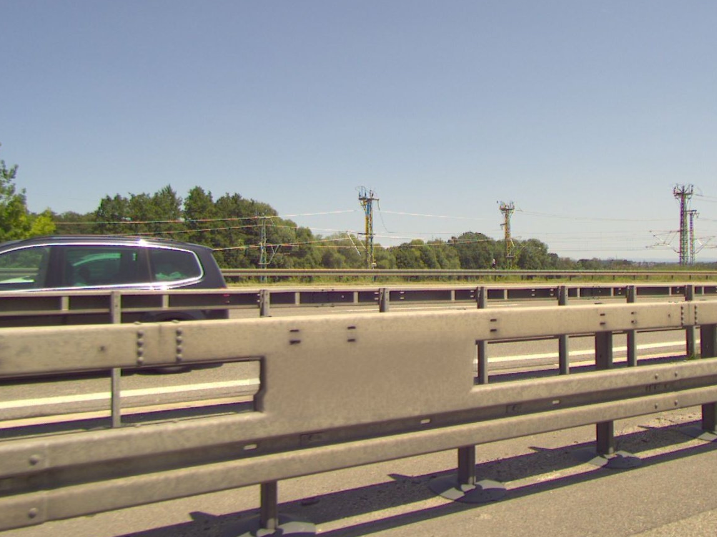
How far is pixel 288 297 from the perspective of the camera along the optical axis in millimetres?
6219

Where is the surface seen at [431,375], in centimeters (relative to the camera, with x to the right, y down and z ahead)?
(93, 130, 781)

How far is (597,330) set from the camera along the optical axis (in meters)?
4.54

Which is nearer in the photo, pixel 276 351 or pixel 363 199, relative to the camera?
pixel 276 351

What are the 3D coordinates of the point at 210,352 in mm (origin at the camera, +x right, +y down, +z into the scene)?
(-708, 389, 2979)

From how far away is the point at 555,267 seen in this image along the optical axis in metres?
37.2

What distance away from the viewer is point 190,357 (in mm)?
2925

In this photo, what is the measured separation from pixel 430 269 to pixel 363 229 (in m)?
28.5

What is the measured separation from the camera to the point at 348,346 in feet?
11.0

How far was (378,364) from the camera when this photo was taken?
6511 millimetres

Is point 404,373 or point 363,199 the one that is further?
point 363,199

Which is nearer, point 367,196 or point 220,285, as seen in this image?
point 220,285

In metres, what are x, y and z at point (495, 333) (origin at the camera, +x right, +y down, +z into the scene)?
(0.87, 0.39, 3.86)

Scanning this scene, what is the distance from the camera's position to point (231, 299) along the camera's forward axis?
5.89 m

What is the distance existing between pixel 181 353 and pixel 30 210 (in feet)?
96.9

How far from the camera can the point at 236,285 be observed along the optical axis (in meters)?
5.89

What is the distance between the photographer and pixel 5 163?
2809cm

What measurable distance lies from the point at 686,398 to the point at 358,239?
5637 cm

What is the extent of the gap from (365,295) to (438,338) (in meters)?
3.06

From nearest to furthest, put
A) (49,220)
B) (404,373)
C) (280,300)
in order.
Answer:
1. (280,300)
2. (404,373)
3. (49,220)

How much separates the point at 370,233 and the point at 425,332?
57.2m

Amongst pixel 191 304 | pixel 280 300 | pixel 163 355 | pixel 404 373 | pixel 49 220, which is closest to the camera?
pixel 163 355

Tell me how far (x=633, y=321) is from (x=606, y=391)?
65cm
